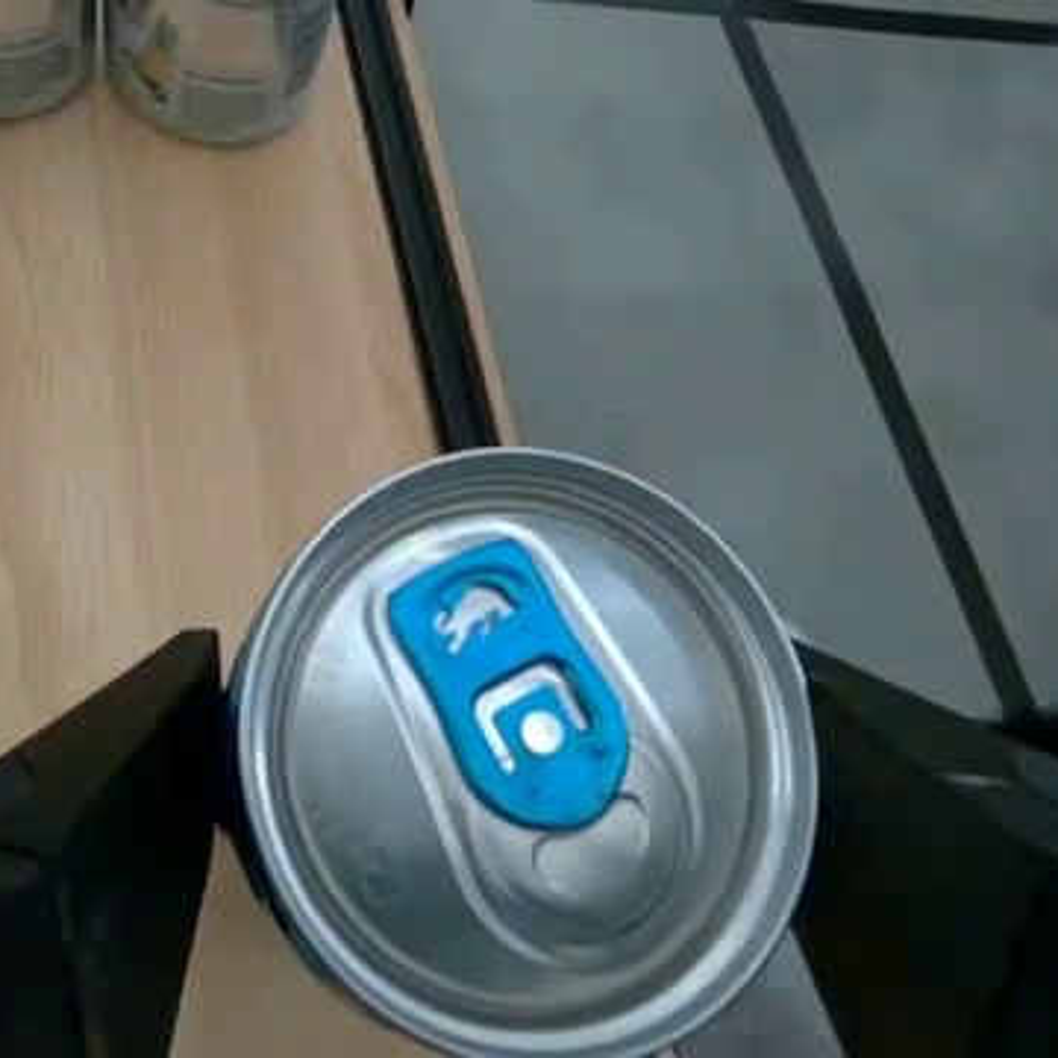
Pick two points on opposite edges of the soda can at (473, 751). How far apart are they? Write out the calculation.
Actual size ≈ 5.2 cm
Edges: (230, 747), (811, 757)
Apparent size = sqrt((811 - 230)^2 + (757 - 747)^2) = 581 px
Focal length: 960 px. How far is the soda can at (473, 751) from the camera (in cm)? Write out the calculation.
Distance = focal length * actual size / apparent size = 960 * 5.2 / 581 = 8.6 cm
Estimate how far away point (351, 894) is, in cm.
7.8
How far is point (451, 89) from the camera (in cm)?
164.9
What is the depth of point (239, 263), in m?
0.247
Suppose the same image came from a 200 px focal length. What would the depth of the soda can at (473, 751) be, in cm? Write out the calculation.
Distance = focal length * actual size / apparent size = 200 * 5.2 / 581 = 1.8 cm
